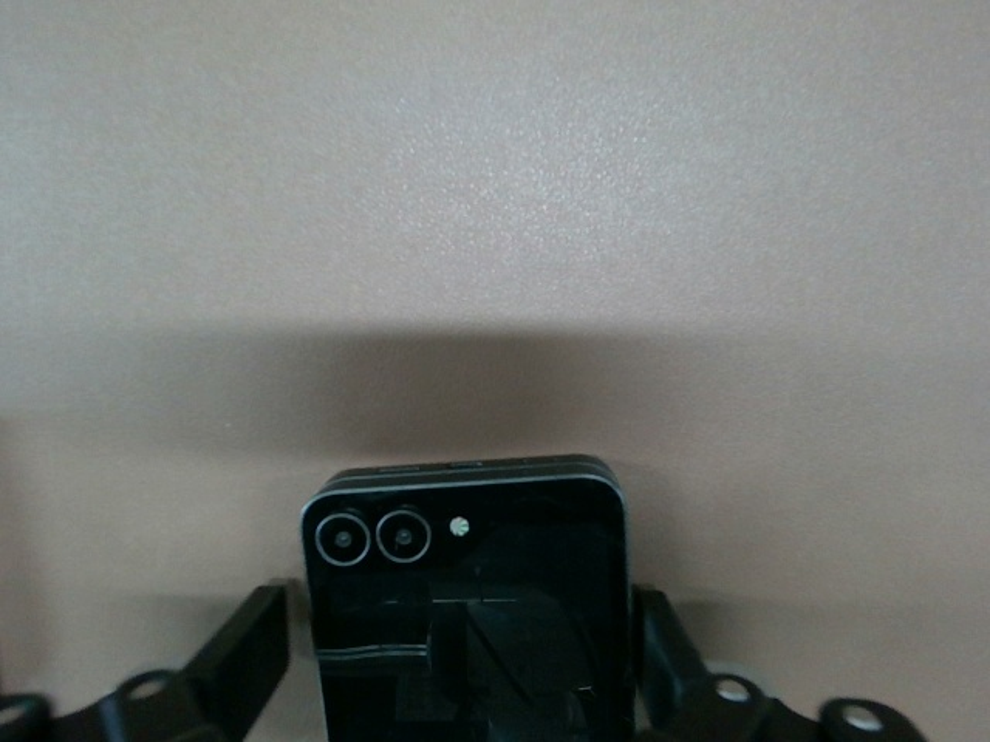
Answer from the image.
How far are the pincers' tips from the small black phone @ (469, 580)? Roughly is fine.
=> approx 4 centimeters
